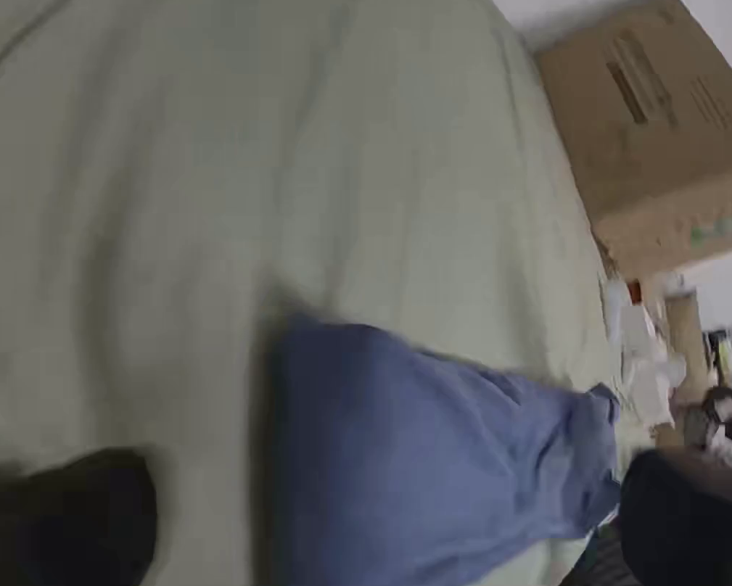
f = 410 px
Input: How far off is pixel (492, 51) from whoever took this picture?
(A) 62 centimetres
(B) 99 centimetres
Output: (A)
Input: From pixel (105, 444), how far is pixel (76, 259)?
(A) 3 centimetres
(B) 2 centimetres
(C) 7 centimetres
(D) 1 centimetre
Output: (C)
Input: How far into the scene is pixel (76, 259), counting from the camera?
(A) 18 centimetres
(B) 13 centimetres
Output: (B)
